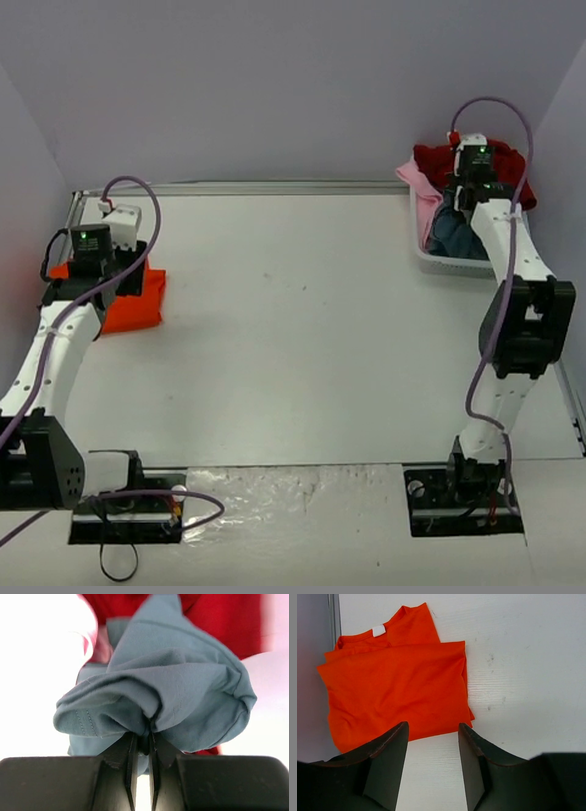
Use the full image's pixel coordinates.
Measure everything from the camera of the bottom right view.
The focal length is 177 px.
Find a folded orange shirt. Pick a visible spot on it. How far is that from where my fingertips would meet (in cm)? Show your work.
Where the fingertips would meet: at (432, 725), depth ≈ 14.9 cm
Folded orange shirt: at (396, 689), depth ≈ 30.3 cm
Ahead = object depth − fingertip depth = 30.3 − 14.9 = 15.4 cm
Right of the fingertips ≈ -6.7 cm
Down from the fingertips ≈ -4.5 cm
Distance = √(ahead² + right² + down²) = √(15.4² + (-6.7)² + (-4.5)²) = 17.4 cm
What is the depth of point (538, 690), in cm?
28.6
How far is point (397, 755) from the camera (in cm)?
12.2
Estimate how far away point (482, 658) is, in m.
0.303
